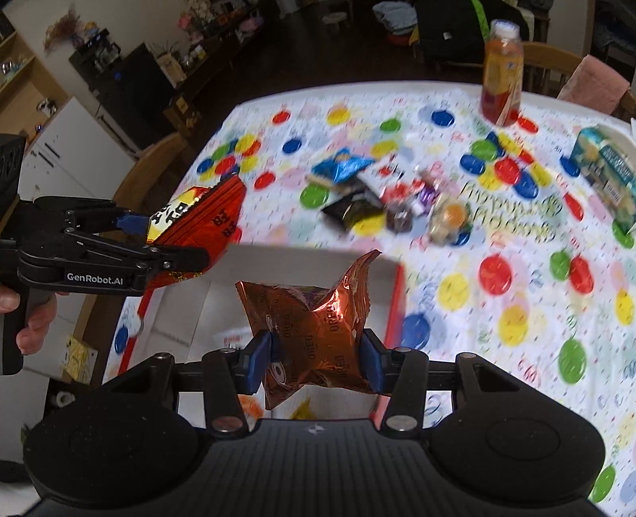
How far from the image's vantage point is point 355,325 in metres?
0.126

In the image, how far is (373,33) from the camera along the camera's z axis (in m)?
2.135

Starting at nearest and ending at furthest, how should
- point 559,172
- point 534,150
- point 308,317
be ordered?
point 308,317 → point 559,172 → point 534,150

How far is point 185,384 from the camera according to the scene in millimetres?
83

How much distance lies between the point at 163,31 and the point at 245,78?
1071 millimetres

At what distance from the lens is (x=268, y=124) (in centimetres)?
56.8

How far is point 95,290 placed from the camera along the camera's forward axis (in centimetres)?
12.8

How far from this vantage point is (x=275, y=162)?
50.2 cm

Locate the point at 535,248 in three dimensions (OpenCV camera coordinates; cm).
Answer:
(27.7, -2.1, 29.8)

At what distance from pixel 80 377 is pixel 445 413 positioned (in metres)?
1.932

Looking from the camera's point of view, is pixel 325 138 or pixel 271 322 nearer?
pixel 271 322

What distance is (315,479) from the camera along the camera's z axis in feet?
0.135

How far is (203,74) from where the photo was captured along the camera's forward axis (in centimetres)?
225.7

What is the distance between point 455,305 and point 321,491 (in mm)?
311

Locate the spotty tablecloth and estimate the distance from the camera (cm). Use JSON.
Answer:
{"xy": [517, 318], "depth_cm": 27.5}

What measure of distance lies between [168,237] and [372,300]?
22.6cm

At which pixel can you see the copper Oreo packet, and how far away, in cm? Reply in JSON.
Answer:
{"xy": [318, 330], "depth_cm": 12.6}

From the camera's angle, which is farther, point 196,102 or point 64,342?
point 196,102

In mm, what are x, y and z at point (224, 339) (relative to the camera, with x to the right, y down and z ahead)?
(-120, 98, 374)
